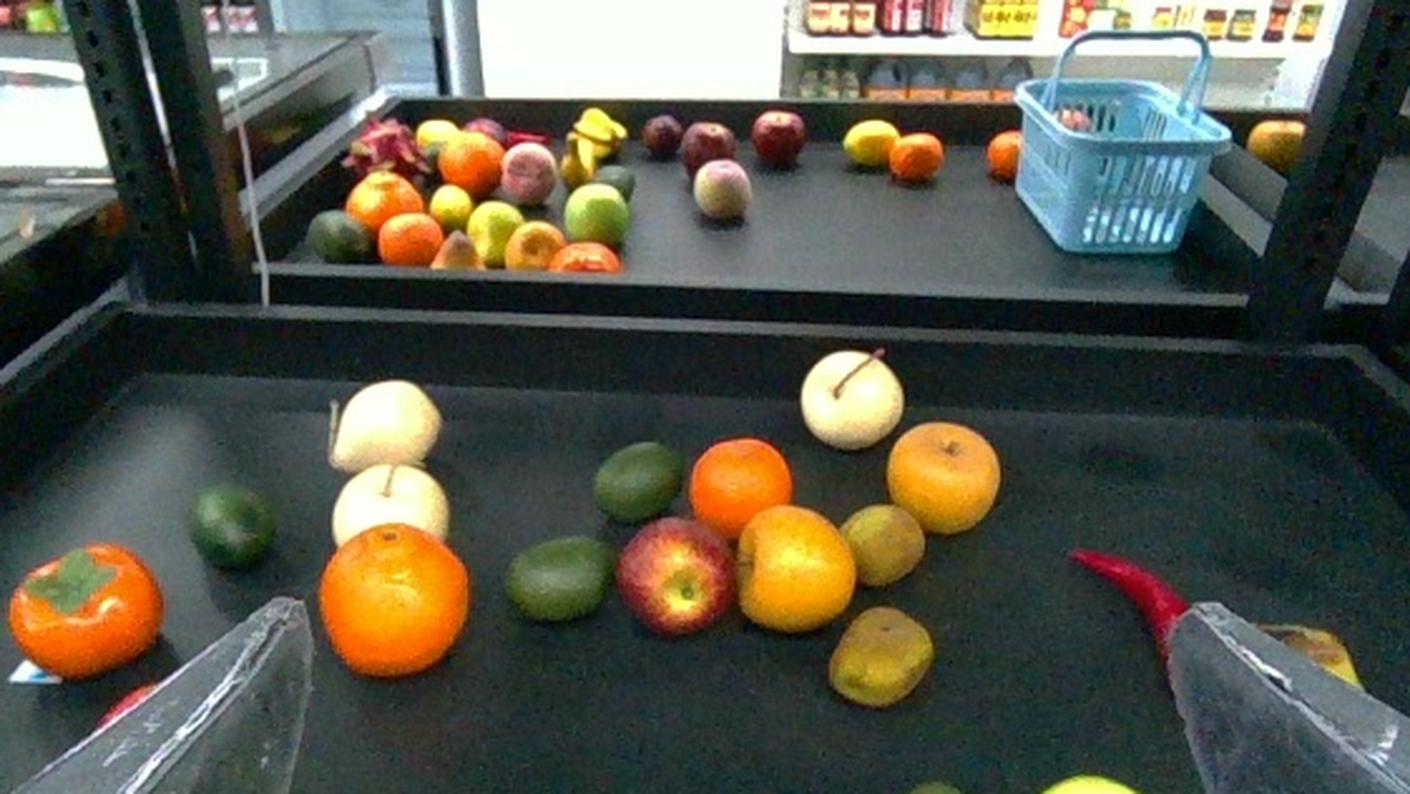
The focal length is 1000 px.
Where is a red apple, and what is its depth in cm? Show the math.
Location: (677, 566)
Edge pixels: (636, 534), (720, 618)
Apparent size = sqrt((720 - 636)^2 + (618 - 534)^2) = 119 px
Real size ≈ 7.9 cm
Depth = focal length * real size / apparent size = 1000 * 7.9 / 119 = 66.4 cm
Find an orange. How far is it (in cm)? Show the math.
Location: (395, 591)
Edge pixels: (394, 523), (394, 674)
Apparent size = 674 - 523 = 151 px
Real size ≈ 9.5 cm
Depth = focal length * real size / apparent size = 1000 * 9.5 / 151 = 62.9 cm
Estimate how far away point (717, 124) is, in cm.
176.6
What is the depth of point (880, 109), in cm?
174.5
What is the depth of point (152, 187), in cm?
94.0
